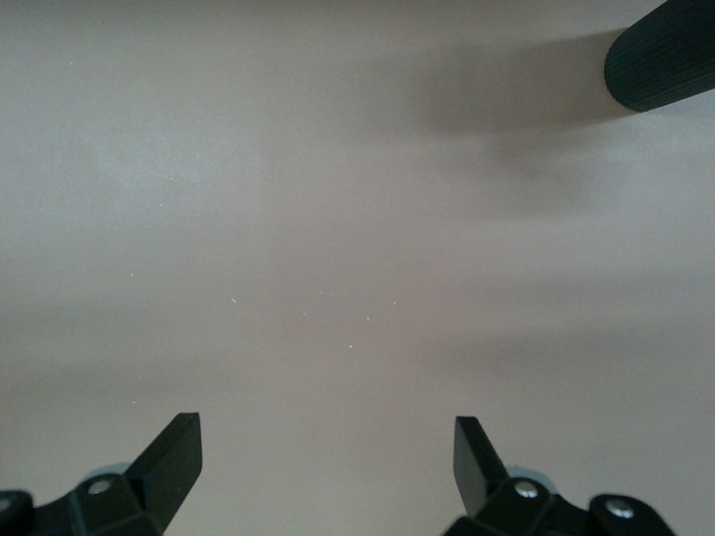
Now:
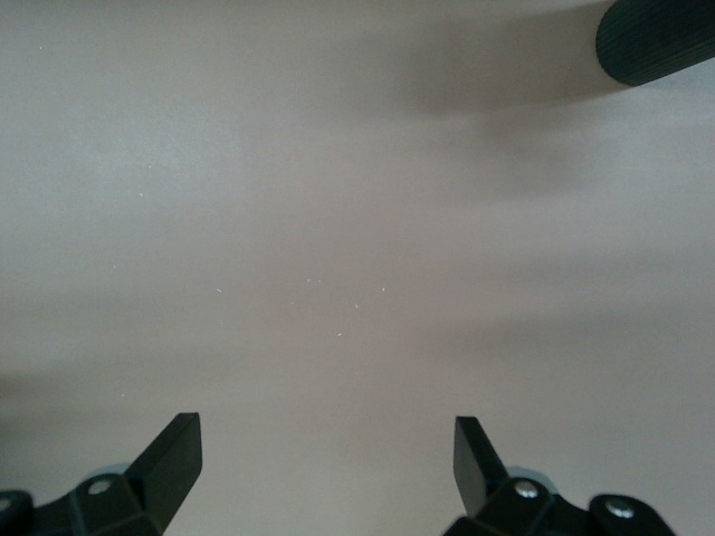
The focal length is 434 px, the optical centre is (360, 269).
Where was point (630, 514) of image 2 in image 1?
on the gripper
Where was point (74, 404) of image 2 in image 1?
[86, 410]
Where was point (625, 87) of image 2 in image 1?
[632, 113]
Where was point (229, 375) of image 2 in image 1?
[240, 384]
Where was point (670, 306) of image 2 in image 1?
[676, 325]
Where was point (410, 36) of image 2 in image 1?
[426, 59]
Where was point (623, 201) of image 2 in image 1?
[630, 222]
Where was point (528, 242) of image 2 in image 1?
[537, 260]
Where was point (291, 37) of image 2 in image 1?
[311, 58]
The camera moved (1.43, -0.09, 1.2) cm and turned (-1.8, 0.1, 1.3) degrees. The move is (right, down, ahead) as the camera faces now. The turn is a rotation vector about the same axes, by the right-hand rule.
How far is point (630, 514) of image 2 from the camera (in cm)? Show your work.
Same point in image 1: it moves with the camera, so can't triangulate
Depth by eye ≈ 9.3 cm
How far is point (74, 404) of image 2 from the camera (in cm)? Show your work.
Same point in image 1: (86, 410)
Lens distortion: small
Corrected for the turn = (86, 410) rotated by (1.8, -0.1, -1.3) degrees = (91, 401)
Parallax in x = 91 − 74 = 17 px
Pixels from centre = 91 − 360 = -269 px
Depth = (focal length × move right − pixels from centre × move ahead) / parallax = (434 × 1.43 − (-269) × 1.2) / 17 = (620.62 − (-322.8)) / 17 = 943.42 / 17 = 55.5 cm
